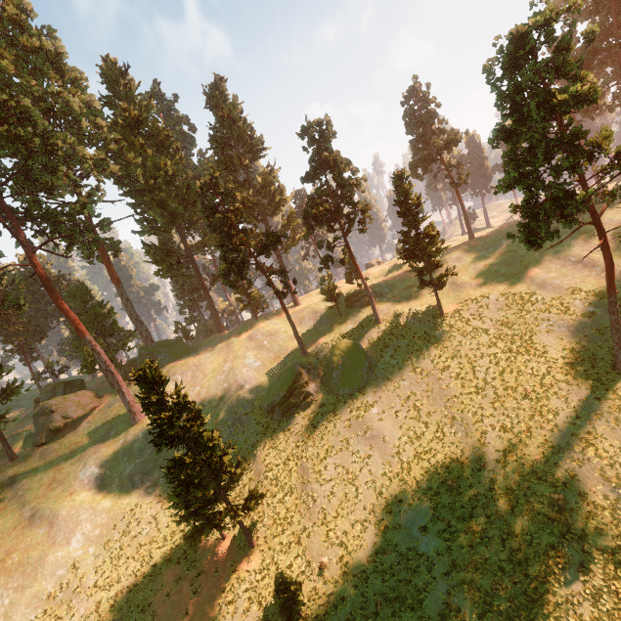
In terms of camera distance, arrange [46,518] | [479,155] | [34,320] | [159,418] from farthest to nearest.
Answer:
[479,155] → [34,320] → [46,518] → [159,418]

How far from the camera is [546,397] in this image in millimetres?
23651

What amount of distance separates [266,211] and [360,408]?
38913 mm

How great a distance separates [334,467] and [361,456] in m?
2.43

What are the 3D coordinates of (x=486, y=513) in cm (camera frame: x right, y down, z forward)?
(1143, 1319, 2028)

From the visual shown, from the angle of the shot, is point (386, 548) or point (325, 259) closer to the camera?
point (386, 548)

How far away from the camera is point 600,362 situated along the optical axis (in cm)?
2424

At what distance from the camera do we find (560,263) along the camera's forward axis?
33710mm

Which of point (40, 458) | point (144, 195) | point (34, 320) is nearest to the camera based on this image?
point (40, 458)

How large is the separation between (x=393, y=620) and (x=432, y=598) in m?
2.63

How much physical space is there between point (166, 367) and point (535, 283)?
49446 millimetres

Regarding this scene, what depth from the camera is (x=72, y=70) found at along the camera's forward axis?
1970 inches

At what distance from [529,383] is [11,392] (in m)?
55.6

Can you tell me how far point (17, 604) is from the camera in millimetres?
24640

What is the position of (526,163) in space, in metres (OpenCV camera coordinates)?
(13.47, -9.15, 19.49)

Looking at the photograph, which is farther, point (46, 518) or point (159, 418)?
point (46, 518)

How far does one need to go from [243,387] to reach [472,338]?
2707cm

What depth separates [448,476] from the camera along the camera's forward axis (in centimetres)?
2297

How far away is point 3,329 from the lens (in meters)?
59.4

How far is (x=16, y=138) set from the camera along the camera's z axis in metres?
30.5

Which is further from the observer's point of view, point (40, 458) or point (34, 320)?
point (34, 320)

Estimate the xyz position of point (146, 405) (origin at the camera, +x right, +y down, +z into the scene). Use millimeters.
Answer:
(-10883, 6274, 20746)

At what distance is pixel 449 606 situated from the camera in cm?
1784
